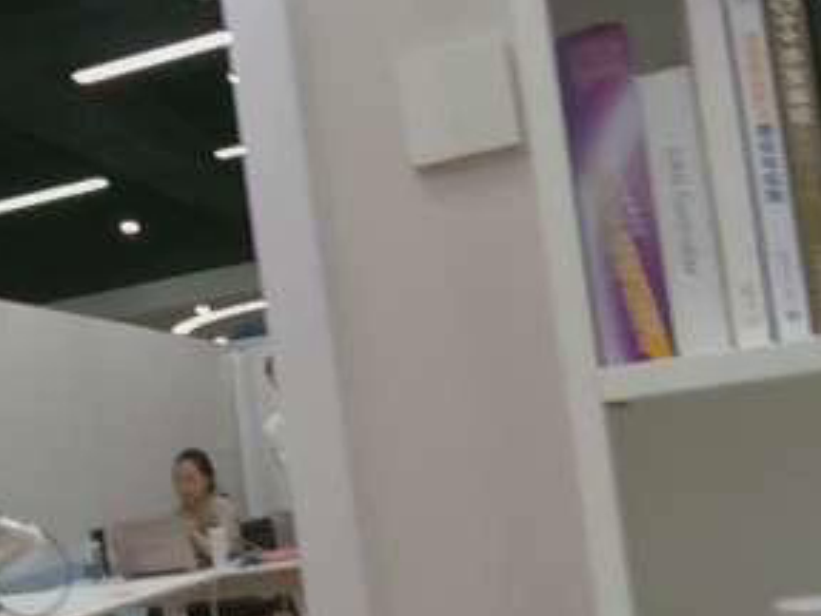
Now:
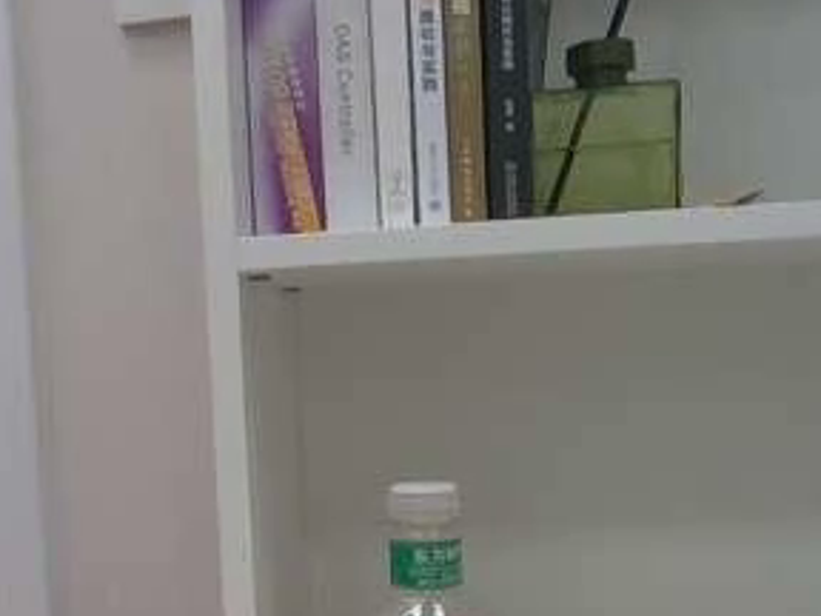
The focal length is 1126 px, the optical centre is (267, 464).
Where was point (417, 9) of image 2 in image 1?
[753, 125]
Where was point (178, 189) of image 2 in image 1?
[485, 317]
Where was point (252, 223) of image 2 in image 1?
[599, 352]
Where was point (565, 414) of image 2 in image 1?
out of view
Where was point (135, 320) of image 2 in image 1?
[452, 448]
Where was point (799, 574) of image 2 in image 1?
out of view
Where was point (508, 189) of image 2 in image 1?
out of view
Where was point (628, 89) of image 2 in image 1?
out of view
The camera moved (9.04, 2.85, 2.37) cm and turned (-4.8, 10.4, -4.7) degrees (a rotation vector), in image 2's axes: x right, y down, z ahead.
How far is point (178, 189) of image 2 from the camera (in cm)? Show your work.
Same point in image 1: (485, 317)
Lens distortion: small
With the camera's turn undone = (485, 317) rotated by (4.8, -10.4, 4.7) degrees = (295, 233)
Parallax in x = 295 - 178 = 117 px
Pixels from centre = 295 - 267 = 28 px
Depth = (focal length × move right - pixels from centre × move ahead) / parallax = (1126 × 9.04 - 28 × 2.37) / 117 = (10179.04 - 66.36) / 117 = 10112.68 / 117 = 86.4 cm
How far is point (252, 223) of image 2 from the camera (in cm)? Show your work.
Same point in image 1: (599, 352)
Lens distortion: small
With the camera's turn undone = (599, 352) rotated by (4.8, -10.4, 4.7) degrees = (400, 280)
Parallax in x = 400 - 252 = 148 px
Pixels from centre = 400 - 267 = 133 px
Depth = (focal length × move right - pixels from centre × move ahead) / parallax = (1126 × 9.04 - 133 × 2.37) / 148 = (10179.04 - 315.21) / 148 = 9863.83 / 148 = 66.6 cm
